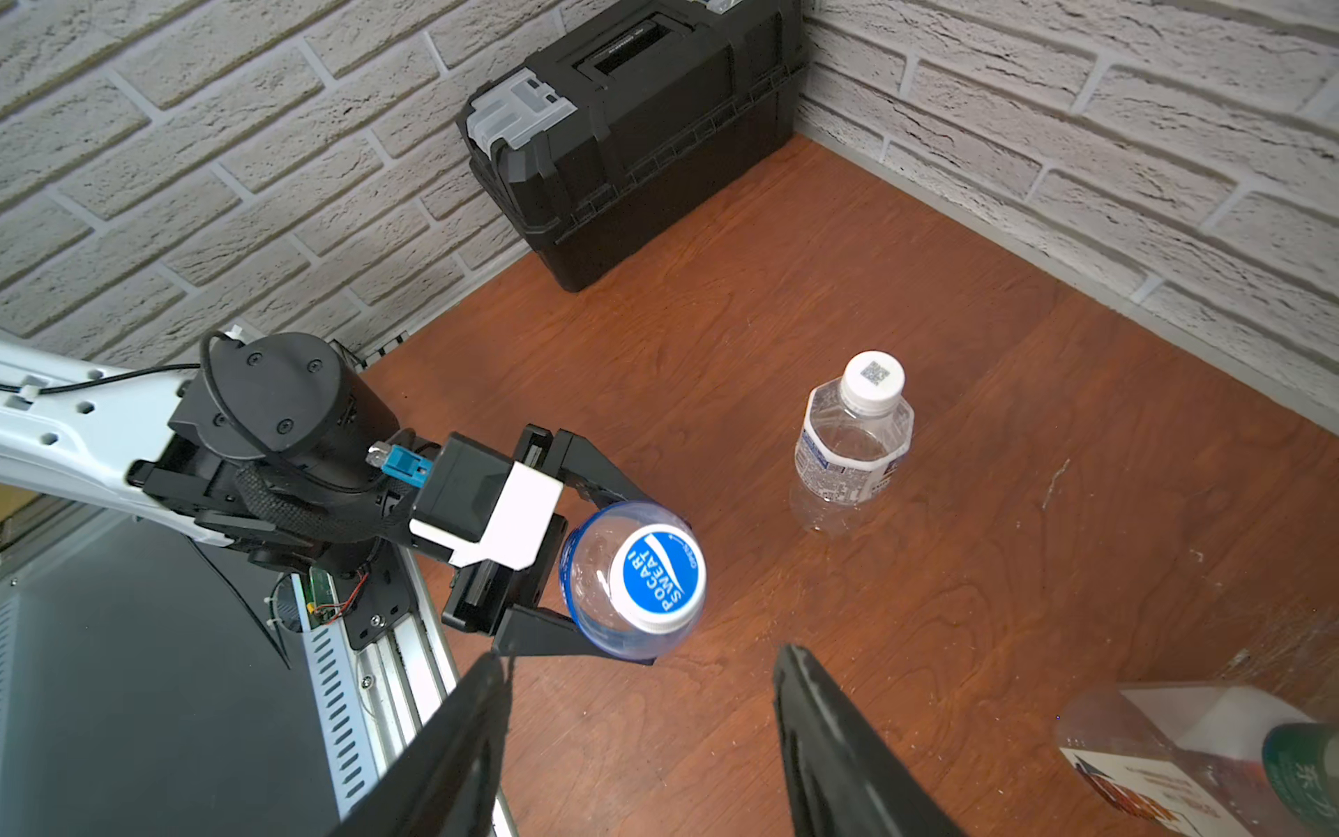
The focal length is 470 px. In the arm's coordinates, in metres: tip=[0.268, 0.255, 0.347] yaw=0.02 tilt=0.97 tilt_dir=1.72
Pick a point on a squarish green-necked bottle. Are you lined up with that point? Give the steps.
Squarish green-necked bottle: pixel (1160, 761)
Where the gripper would land if lowered vertically: (722, 685)
Gap right in the picture: about 0.226 m
Gap up in the picture: about -0.031 m
Picture right, in the arm's axes = (cos(yaw), sin(yaw)) = (cos(0.02), sin(0.02)) = (1.000, 0.020)
Picture up, in the arm's axes = (-sin(yaw), cos(yaw)) = (-0.020, 1.000)
Move = gap right * picture right + gap up * picture up = 0.226 * (1.000, 0.020) + (-0.031) * (-0.020, 1.000) = (0.227, -0.026) m
Goal = tip + move = (0.268, 0.255) + (0.227, -0.026) = (0.495, 0.229) m
Distance to move = sqrt(0.227^2 + (-0.026)^2) = 0.228 m
Lined up (within 0.02 m)? 0.228 >= 0.02, so no
